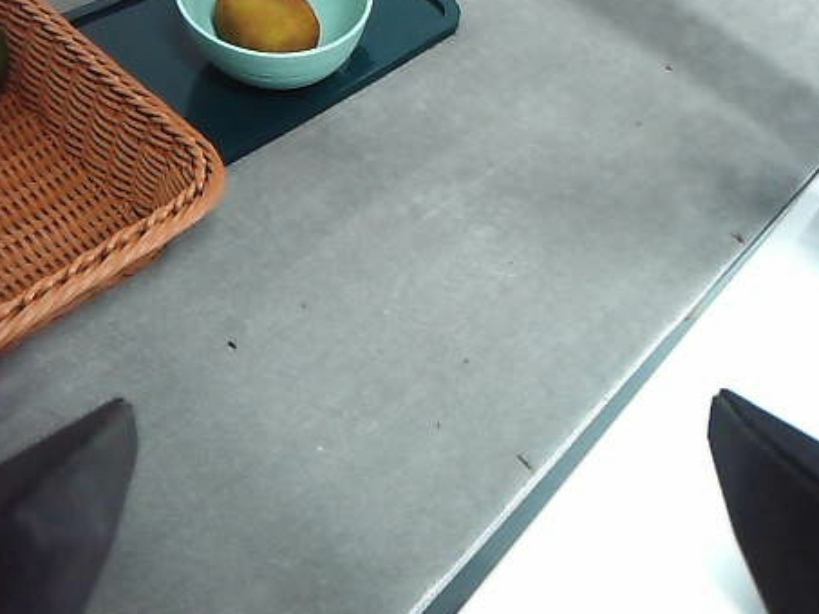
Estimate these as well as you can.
Query: What's the planar correction from the current tool axis to the golden fruit near x=264, y=13?
Result: 4.0 in to the left, then 0.5 in up
Query: Determine the axial distance between the fingertips and the golden fruit near x=264, y=13.
Result: 16.5 in
